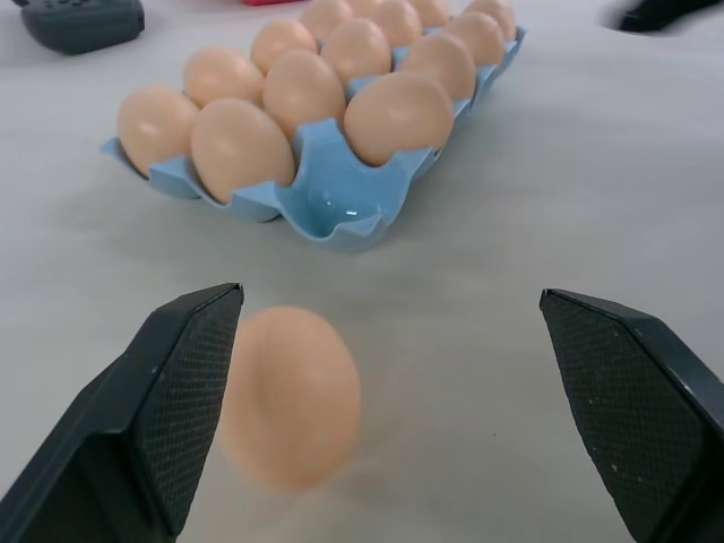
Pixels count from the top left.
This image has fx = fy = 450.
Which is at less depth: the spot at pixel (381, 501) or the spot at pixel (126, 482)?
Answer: spot at pixel (126, 482)
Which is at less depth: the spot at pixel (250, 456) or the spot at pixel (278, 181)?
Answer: spot at pixel (250, 456)
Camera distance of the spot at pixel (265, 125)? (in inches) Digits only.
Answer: 6.7
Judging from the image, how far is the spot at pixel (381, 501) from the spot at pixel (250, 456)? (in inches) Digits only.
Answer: 1.4
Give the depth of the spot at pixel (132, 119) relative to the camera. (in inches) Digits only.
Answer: 7.2
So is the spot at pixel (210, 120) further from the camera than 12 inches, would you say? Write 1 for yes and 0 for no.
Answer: 0
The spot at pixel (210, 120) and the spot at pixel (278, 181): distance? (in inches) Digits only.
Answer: 1.3
